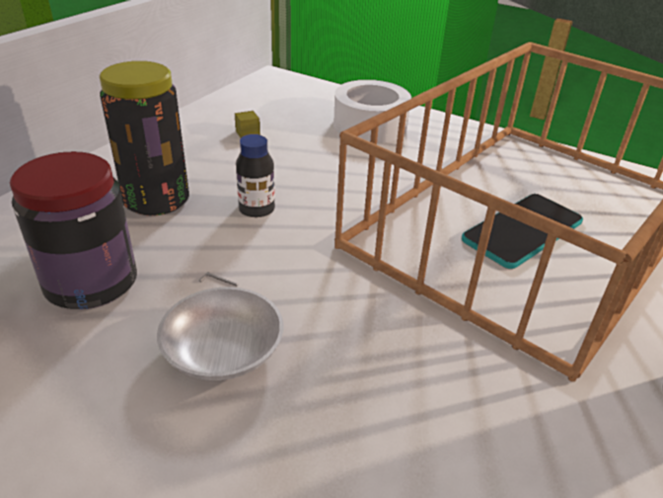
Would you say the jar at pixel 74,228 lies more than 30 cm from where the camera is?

Yes

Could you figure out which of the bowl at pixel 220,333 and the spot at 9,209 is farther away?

The spot at 9,209

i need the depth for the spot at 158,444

43 cm

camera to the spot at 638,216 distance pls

70 cm

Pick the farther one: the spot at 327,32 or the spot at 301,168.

The spot at 327,32

